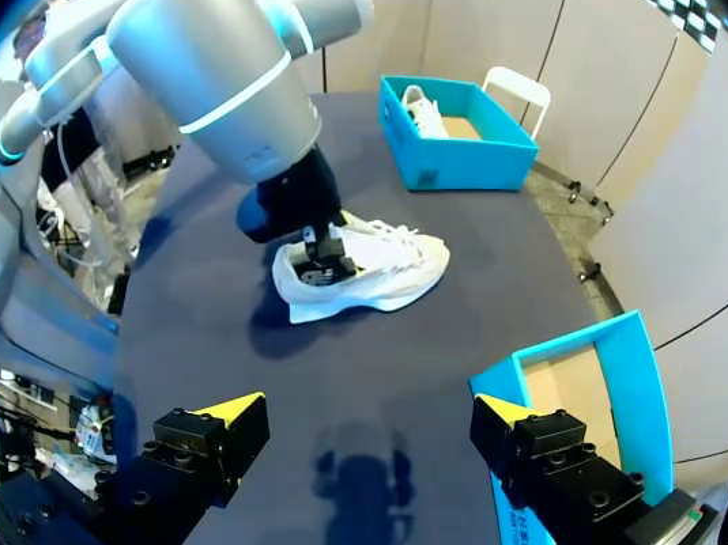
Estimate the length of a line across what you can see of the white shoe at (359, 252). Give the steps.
Physical size ≈ 13.2 cm
Endpoints: (355, 218), (366, 305)
Apparent size = √((366 - 355)² + (305 - 218)²) = 88 px
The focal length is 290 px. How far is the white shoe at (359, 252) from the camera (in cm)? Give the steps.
Distance from the camera = focal length · physical size / apparent size = 290 · 13.2 / 88 = 43.5 cm
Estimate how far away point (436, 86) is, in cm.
67.0
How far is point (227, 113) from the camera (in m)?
0.139
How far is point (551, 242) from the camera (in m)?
0.559
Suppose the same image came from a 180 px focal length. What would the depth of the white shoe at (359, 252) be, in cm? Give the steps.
Distance from the camera = focal length · physical size / apparent size = 180 · 13.2 / 88 = 27.0 cm
